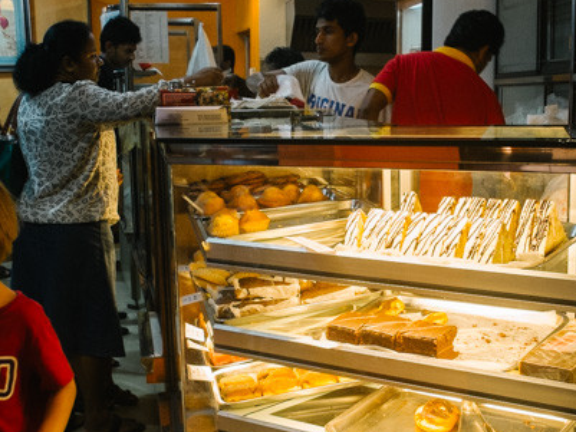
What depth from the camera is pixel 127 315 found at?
667cm

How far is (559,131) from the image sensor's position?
6.09 feet

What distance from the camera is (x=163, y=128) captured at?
7.31ft

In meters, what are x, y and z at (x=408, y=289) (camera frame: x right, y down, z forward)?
(0.27, 0.16, 1.87)

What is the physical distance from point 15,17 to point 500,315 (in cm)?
1099

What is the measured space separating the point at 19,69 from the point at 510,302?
2992mm

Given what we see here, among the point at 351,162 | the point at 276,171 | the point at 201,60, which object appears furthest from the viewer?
the point at 201,60

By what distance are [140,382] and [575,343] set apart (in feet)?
12.1

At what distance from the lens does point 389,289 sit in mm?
1893

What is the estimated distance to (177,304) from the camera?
221 cm

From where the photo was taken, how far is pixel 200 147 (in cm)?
209

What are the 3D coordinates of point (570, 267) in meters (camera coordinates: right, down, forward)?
(0.66, 0.12, 1.91)

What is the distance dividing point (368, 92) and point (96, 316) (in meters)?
1.64

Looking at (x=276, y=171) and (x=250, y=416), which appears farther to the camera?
(x=276, y=171)

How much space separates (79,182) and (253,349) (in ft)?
6.95

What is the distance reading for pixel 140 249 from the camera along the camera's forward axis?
5885mm

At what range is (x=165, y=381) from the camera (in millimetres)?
2354

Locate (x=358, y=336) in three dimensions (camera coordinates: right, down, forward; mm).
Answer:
(171, 293, 2026)

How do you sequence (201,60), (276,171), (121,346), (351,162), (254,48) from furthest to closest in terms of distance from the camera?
(254,48), (201,60), (121,346), (276,171), (351,162)

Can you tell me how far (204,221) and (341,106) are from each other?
2.47 meters

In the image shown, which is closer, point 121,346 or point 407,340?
point 407,340

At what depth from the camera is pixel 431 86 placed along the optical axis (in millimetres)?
3806

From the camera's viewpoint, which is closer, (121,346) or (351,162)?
(351,162)
